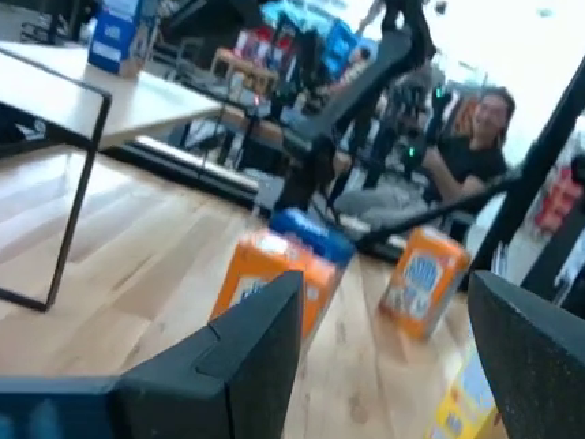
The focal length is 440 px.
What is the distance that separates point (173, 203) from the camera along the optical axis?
0.675m

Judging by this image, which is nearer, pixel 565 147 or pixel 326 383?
pixel 326 383

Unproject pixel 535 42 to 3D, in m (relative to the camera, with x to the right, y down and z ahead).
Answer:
(2.079, -1.521, 3.518)

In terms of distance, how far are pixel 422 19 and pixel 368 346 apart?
0.530m

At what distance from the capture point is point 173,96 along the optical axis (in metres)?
0.621

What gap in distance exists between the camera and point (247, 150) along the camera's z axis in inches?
81.04

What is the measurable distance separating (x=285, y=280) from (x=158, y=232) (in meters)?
0.500

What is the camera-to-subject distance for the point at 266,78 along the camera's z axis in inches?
87.89

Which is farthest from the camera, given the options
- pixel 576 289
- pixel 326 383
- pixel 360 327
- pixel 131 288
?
pixel 576 289

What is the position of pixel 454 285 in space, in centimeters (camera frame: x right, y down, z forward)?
(20.6, 8.4, 54.0)

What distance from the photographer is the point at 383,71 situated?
0.731 meters

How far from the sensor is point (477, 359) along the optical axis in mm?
345

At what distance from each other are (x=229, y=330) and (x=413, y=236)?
0.517m

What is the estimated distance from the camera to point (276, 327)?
7.9 cm

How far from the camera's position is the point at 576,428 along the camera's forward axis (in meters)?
0.060

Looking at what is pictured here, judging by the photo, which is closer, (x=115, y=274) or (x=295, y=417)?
(x=295, y=417)

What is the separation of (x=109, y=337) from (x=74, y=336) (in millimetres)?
25

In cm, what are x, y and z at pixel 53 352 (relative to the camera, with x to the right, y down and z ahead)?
(-16.9, 9.5, 34.0)

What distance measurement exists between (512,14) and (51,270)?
13.530ft

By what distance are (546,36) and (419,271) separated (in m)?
3.904

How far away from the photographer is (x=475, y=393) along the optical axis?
0.343m

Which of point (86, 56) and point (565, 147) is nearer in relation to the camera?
point (86, 56)

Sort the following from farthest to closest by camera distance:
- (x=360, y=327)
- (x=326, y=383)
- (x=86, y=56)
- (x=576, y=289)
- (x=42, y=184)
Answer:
(x=576, y=289)
(x=86, y=56)
(x=42, y=184)
(x=360, y=327)
(x=326, y=383)
